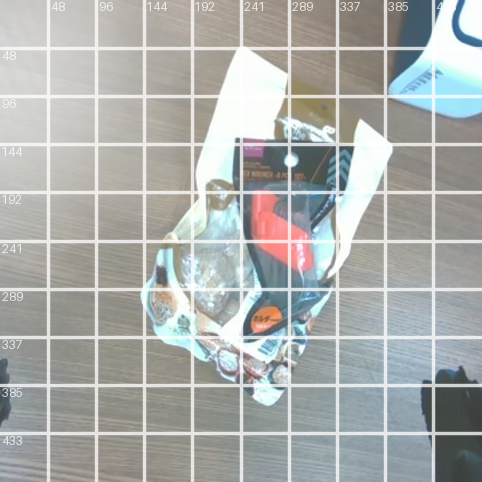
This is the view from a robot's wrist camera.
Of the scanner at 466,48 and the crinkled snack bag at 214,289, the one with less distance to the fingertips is the crinkled snack bag.
